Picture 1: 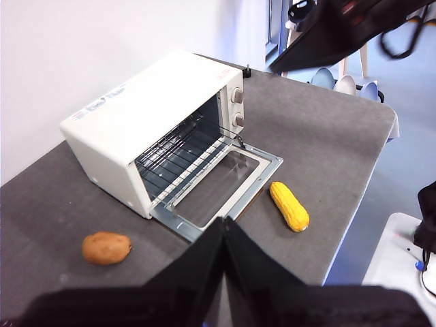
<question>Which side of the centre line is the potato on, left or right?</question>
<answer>Left</answer>
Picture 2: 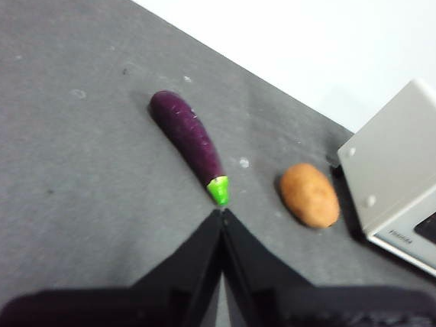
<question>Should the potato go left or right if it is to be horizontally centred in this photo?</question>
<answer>Left</answer>
